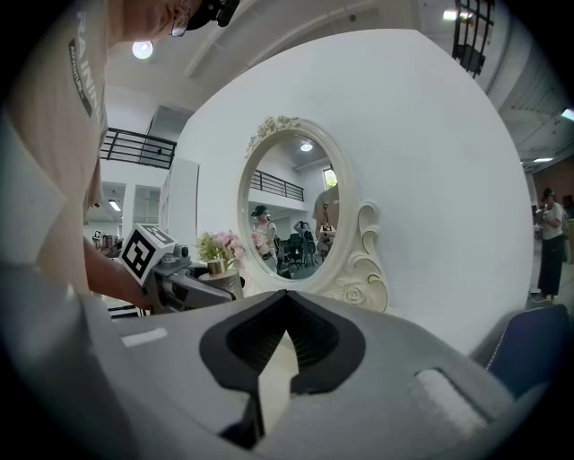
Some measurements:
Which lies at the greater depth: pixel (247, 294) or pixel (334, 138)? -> pixel (247, 294)
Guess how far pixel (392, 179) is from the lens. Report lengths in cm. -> approx. 29.3cm
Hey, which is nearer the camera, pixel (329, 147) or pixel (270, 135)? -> pixel (329, 147)
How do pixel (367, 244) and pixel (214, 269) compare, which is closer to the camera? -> pixel (214, 269)
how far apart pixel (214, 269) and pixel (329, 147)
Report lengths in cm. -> approx. 40.2cm
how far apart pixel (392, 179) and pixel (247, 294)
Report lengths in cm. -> approx. 69.1cm
